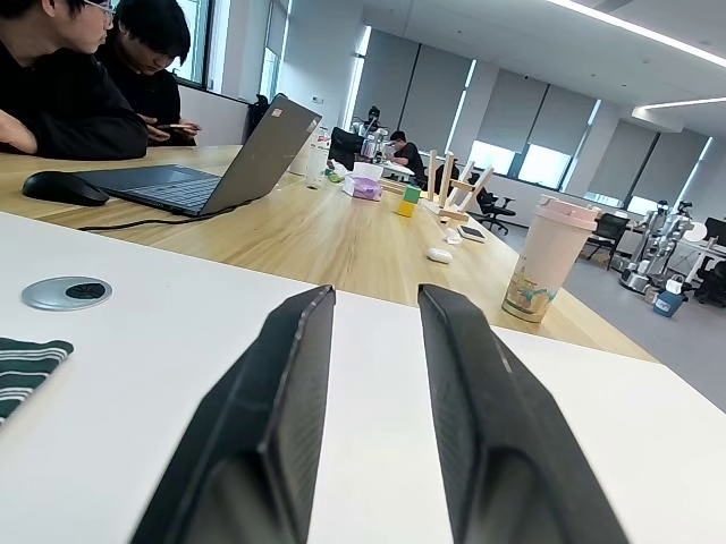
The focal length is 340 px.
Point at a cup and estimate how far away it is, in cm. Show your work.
Pixel: (549, 256)
Endpoints: (527, 320), (571, 204)
Span in pixels = sqrt((571 - 527)**2 + (320 - 204)**2) = 124 px
Physical span ~ 17.5 cm
Depth = focal length * physical span / span in pixels = 340 * 17.5 / 124 = 48.0 cm
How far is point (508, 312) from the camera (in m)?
0.54
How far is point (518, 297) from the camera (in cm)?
51.5
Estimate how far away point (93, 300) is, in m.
0.30
